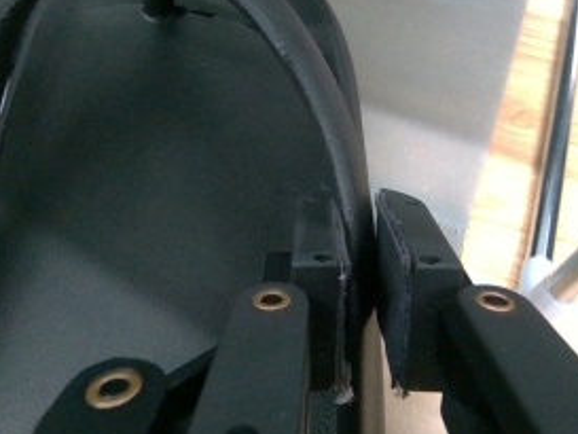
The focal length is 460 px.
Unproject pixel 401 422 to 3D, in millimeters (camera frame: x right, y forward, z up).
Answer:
(35, 142, -64)

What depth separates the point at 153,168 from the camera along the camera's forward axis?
16.7 centimetres

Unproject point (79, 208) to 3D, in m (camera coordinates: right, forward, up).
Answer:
(-0.073, 0.164, 0.003)

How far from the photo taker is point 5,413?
5.19 inches

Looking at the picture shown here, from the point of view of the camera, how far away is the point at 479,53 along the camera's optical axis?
0.243m

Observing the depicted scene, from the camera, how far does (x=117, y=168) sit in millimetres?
169

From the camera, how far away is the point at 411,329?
0.077 meters

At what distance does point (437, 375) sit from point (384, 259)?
24 millimetres

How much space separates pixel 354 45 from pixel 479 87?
2.71 inches

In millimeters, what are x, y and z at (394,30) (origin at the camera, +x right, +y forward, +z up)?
(60, 254, 105)

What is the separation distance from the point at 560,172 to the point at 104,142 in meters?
0.187

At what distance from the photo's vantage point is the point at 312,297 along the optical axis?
0.253 feet

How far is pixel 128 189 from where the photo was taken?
0.165 m

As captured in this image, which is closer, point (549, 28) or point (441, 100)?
point (441, 100)

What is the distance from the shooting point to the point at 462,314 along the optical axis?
6.8 centimetres

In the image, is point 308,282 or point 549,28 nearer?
point 308,282

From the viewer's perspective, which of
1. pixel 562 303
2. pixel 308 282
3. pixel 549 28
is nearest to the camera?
pixel 308 282

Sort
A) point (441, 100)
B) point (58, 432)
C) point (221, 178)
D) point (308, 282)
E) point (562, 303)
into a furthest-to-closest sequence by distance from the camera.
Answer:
point (441, 100) > point (221, 178) > point (562, 303) > point (308, 282) > point (58, 432)

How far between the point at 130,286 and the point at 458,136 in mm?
153

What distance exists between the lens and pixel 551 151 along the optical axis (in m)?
0.201

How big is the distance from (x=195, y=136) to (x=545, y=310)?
13.3 centimetres

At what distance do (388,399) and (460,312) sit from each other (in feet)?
0.287

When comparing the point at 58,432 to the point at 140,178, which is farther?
the point at 140,178
